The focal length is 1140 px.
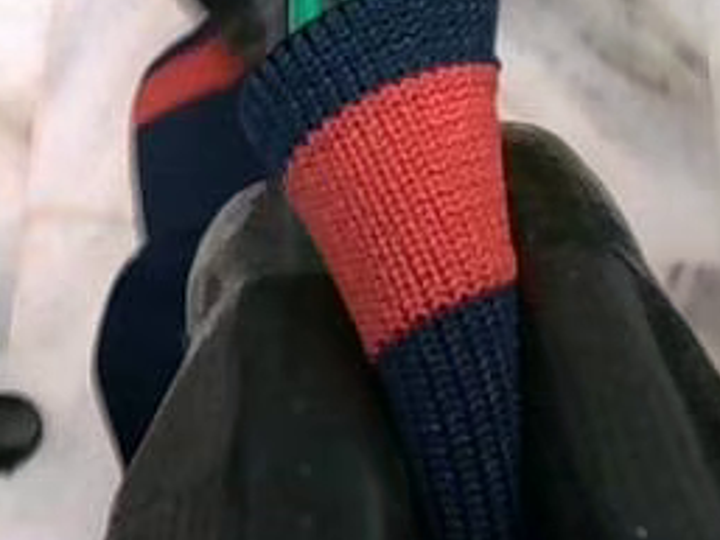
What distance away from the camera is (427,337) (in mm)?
62

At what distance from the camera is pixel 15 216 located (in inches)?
38.71

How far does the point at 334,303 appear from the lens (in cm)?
6.6

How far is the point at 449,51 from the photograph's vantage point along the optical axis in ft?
0.215

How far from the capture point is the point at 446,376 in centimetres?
6.1

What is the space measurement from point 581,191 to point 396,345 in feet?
0.065

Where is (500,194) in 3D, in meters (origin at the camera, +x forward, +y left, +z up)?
(0.067, -0.008, 0.004)

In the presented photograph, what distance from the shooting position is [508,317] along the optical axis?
0.063 m

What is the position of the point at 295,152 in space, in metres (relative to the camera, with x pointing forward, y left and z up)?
(0.065, 0.004, 0.007)

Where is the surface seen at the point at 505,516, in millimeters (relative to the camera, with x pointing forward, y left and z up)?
(60, -8, -13)

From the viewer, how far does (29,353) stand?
0.936m

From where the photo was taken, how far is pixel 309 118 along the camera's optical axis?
6.5 cm

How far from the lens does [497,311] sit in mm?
63
